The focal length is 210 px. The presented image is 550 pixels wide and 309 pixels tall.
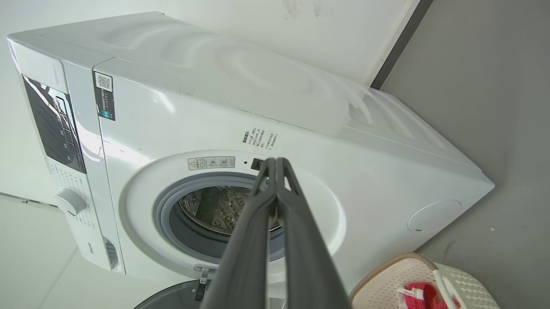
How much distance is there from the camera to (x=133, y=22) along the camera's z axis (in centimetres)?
45.7

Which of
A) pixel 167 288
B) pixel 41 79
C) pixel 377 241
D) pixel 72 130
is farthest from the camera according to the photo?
pixel 167 288

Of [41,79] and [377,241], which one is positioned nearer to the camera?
[41,79]

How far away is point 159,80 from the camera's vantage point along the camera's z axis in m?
0.28

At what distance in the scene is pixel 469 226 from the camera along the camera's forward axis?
17.80 inches

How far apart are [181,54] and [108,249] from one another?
50.9 cm

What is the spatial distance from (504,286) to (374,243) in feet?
0.78

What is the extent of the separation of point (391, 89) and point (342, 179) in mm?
647

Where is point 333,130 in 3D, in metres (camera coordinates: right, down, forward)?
(0.097, -0.035, 0.344)

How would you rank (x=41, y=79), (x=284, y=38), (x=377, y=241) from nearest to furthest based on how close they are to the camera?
1. (x=41, y=79)
2. (x=377, y=241)
3. (x=284, y=38)

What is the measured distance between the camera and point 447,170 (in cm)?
38.2

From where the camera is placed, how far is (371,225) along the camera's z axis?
1.503 ft

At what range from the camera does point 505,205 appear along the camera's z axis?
1.298 feet

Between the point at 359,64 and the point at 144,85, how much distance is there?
0.82 m

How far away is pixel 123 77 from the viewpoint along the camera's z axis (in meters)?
0.27

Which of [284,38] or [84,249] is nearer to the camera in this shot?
[84,249]

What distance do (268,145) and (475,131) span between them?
0.52 meters

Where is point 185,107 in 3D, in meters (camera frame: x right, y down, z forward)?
(-0.120, -0.060, 0.289)

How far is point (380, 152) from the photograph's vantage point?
13.57 inches

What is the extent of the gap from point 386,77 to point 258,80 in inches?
27.44

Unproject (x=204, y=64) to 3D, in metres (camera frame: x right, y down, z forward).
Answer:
(-0.128, -0.162, 0.389)

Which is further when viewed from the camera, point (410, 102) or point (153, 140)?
point (410, 102)

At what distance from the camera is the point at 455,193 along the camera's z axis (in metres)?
0.41
